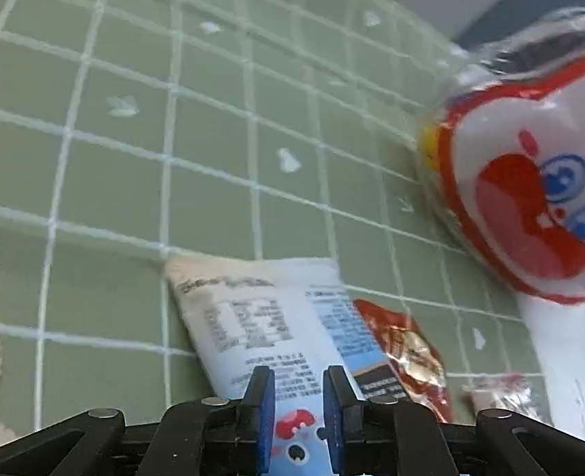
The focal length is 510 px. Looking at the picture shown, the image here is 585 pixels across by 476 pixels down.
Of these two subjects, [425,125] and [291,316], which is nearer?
[291,316]

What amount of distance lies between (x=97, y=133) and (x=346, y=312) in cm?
14.1

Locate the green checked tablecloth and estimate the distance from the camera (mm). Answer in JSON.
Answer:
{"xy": [127, 89], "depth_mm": 244}

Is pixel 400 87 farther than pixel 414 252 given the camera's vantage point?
Yes

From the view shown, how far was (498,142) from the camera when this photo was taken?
0.995 feet

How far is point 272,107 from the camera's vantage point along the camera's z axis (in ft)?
1.008

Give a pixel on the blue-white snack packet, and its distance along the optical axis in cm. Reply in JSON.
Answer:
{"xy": [252, 328], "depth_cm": 20.0}

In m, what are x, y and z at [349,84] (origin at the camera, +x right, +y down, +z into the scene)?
(0.043, -0.116, 0.375)

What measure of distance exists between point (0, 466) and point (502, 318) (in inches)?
14.12

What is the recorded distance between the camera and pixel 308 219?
28.0 centimetres

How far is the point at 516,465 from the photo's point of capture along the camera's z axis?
0.071m

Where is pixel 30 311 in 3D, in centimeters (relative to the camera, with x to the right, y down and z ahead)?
(-9.5, 2.6, 16.8)

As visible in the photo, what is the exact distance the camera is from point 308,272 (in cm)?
24.8

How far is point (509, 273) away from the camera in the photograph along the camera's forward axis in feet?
1.196

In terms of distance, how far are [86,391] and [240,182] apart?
0.134 meters

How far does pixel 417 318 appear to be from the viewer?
29.8 cm

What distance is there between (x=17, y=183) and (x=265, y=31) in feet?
0.723

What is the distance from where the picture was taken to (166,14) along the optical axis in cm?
29.1

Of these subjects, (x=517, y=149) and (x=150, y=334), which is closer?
(x=150, y=334)
